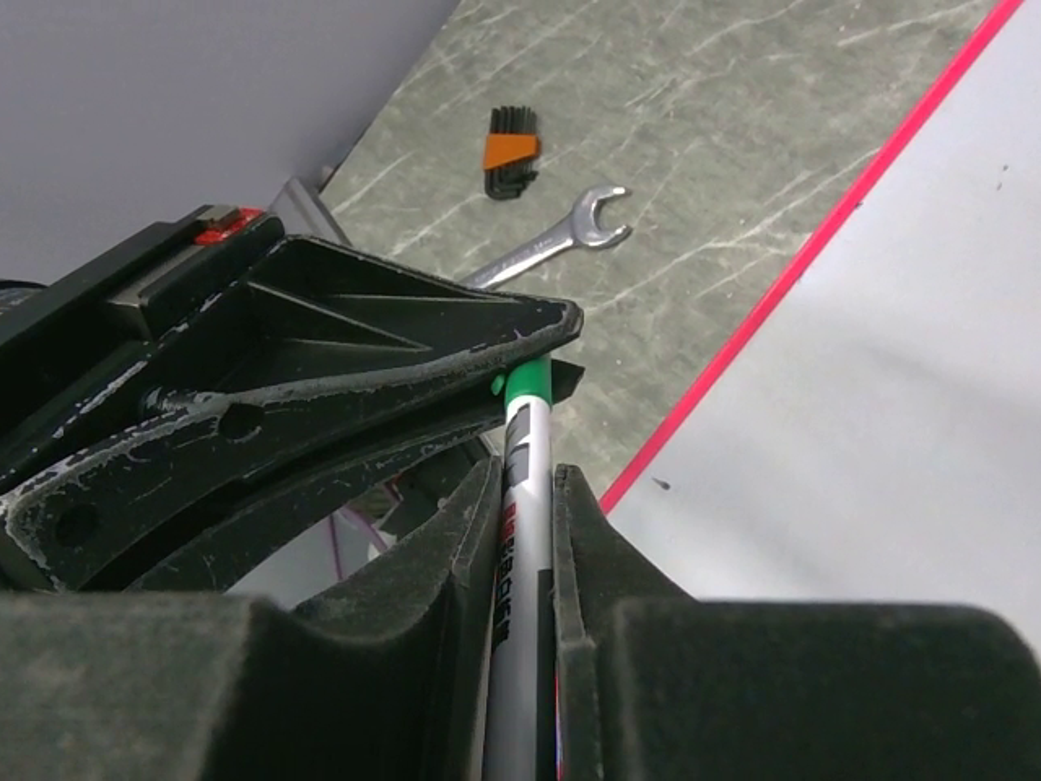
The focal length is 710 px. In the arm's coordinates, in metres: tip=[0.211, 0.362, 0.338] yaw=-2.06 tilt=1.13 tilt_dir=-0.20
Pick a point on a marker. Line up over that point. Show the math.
Marker: pixel (518, 747)
Spot straight below the gripper: (751, 492)
Offset right in the image ≈ 0.030 m (as if seen from straight overhead; perspective puts the point's pixel left of the landing spot)
Offset up in the image ≈ -0.036 m
Image right, in the arm's axes = (cos(yaw), sin(yaw)) = (cos(-2.06), sin(-2.06)) = (-0.470, -0.883)
Image up, in the arm's axes = (-sin(yaw), cos(yaw)) = (0.883, -0.470)
Move = offset right × image right + offset up × image up = 0.030 × (-0.470, -0.883) + (-0.036) × (0.883, -0.470) = (-0.046, -0.010) m
Target = tip + move = (0.211, 0.362) + (-0.046, -0.010) = (0.165, 0.352) m
Distance to move = √((-0.046)² + (-0.010)²) = 0.047 m
Already lined up (within 0.02 m)? 0.047 ≥ 0.02, so no
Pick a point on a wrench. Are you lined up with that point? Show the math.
Wrench: pixel (576, 231)
Spot straight below the gripper: (751, 492)
Offset right in the image ≈ -0.164 m
Offset up in the image ≈ 0.198 m
Image right, in the arm's axes = (cos(yaw), sin(yaw)) = (cos(-2.06), sin(-2.06)) = (-0.470, -0.883)
Image up, in the arm's axes = (-sin(yaw), cos(yaw)) = (0.883, -0.470)
Move = offset right × image right + offset up × image up = -0.164 × (-0.470, -0.883) + 0.198 × (0.883, -0.470) = (0.252, 0.052) m
Target = tip + move = (0.211, 0.362) + (0.252, 0.052) = (0.463, 0.414) m
Distance to move = √(0.252² + 0.052²) = 0.257 m
Lined up (within 0.02 m)? 0.257 ≥ 0.02, so no
